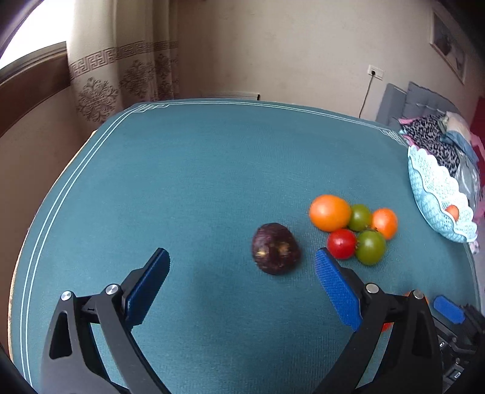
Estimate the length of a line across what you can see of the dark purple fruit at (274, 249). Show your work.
Physical size ≈ 3.6 cm
Endpoints: (254, 262), (294, 237)
Size in pixels = √((294 - 254)² + (262 - 237)²) = 47 px
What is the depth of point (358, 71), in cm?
100.2
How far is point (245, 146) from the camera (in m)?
0.26
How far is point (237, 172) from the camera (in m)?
0.22
